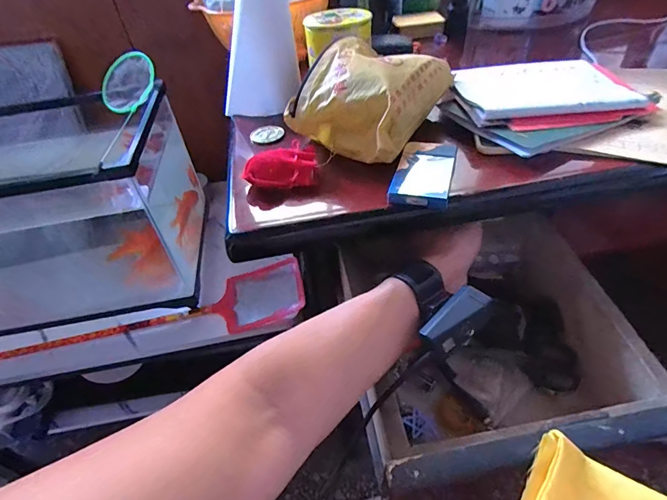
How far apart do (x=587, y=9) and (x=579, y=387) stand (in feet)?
2.266

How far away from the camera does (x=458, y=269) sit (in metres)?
0.406

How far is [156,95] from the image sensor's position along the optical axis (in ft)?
2.381

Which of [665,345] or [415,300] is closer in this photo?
[415,300]

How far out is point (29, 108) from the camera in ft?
2.592

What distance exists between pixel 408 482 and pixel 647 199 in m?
0.523

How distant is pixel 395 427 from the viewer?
13.33 inches

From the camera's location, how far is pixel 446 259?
0.397 meters

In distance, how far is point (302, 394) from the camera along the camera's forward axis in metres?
0.272

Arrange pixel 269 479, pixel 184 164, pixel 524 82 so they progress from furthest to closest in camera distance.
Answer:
pixel 184 164
pixel 524 82
pixel 269 479

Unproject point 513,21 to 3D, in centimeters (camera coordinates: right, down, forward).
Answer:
(33.1, -42.2, 74.0)

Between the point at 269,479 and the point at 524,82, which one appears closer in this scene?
the point at 269,479

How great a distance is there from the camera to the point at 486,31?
0.802 metres

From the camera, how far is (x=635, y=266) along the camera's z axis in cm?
107.9

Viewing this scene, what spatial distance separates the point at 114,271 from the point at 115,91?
364mm

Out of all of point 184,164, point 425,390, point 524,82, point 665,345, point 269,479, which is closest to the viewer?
point 269,479

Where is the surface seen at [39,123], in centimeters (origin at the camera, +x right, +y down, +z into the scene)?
(-61.2, -26.4, 83.5)

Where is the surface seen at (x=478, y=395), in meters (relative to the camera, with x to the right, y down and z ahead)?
(0.156, 0.157, 0.433)

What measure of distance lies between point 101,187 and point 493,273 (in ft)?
1.749

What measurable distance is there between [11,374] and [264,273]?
0.462 m

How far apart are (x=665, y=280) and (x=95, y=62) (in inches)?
57.94

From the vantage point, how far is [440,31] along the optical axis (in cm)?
75.8

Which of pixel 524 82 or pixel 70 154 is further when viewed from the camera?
pixel 70 154
